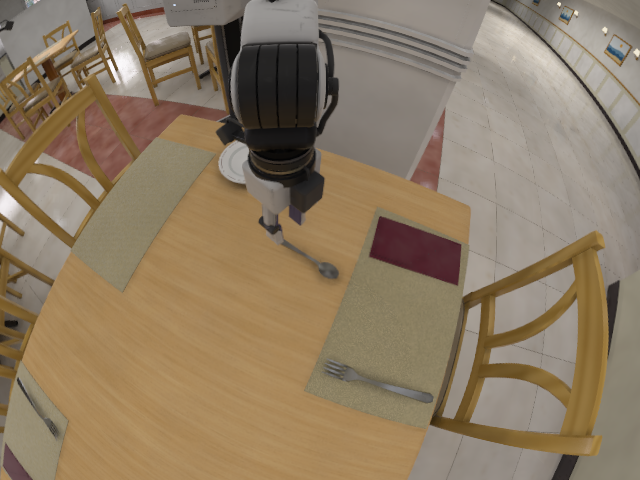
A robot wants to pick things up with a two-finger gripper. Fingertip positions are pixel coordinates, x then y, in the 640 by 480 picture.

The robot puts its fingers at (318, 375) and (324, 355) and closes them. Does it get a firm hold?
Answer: No

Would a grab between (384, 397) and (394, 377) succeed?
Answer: Yes

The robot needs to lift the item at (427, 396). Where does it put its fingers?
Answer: [[377, 394], [384, 375]]

